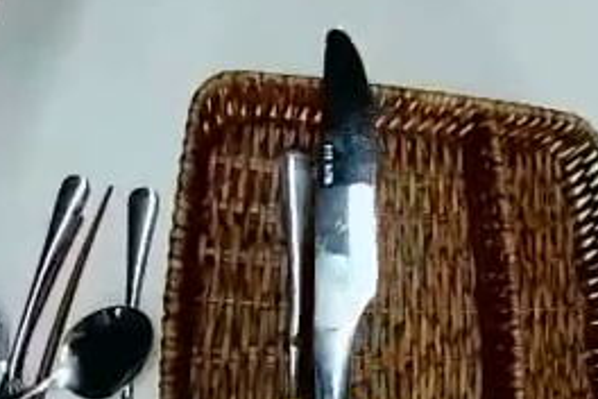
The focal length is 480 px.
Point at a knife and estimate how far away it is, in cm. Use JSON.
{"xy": [345, 275], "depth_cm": 12.9}
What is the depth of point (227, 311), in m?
0.247
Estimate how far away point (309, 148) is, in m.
0.294
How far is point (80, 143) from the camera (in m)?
0.276
